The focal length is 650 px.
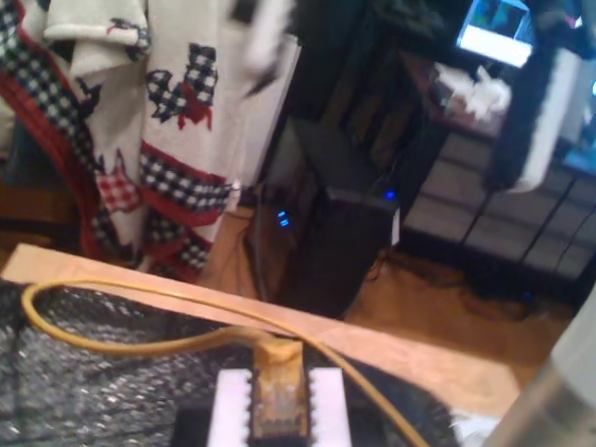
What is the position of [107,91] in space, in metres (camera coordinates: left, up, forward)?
(0.322, 0.223, 1.106)

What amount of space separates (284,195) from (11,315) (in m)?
1.65

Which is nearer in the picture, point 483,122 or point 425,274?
point 483,122

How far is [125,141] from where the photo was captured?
3.861ft

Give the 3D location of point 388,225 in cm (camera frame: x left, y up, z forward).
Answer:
(-26.4, -0.6, 189.7)

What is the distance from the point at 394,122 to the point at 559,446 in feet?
5.15

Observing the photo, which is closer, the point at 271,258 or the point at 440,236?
the point at 271,258

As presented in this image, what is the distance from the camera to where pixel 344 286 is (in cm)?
201.0

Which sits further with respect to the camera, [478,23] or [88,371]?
[478,23]

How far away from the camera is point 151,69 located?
1.10m

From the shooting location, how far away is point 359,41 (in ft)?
7.41

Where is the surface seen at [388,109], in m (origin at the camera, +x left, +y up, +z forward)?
(-0.290, 0.365, 2.098)

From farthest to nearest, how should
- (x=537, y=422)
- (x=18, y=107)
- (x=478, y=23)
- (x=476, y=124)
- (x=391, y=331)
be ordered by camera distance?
(x=391, y=331)
(x=478, y=23)
(x=476, y=124)
(x=18, y=107)
(x=537, y=422)

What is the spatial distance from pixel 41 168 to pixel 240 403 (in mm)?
1268

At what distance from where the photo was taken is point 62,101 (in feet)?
3.66

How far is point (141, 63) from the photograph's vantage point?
109.7 cm

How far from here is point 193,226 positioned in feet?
4.38

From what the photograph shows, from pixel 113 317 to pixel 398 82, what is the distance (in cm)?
165.2

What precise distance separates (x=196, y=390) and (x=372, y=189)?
1454mm

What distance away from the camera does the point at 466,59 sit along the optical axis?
7.020 ft

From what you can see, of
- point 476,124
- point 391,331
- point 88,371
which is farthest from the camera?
point 391,331

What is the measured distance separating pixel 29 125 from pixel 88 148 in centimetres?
10.5

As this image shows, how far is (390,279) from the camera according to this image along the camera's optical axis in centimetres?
272.6
